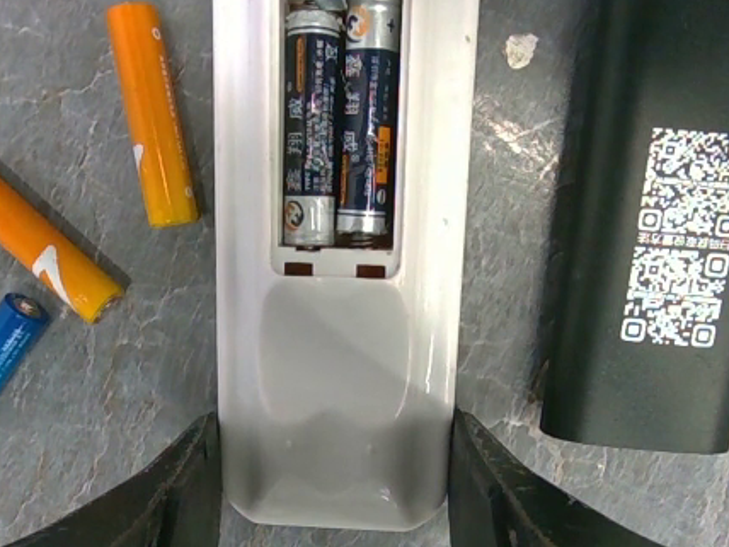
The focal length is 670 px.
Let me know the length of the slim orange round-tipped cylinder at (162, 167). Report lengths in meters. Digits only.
0.042
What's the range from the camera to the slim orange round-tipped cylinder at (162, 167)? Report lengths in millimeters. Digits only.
134
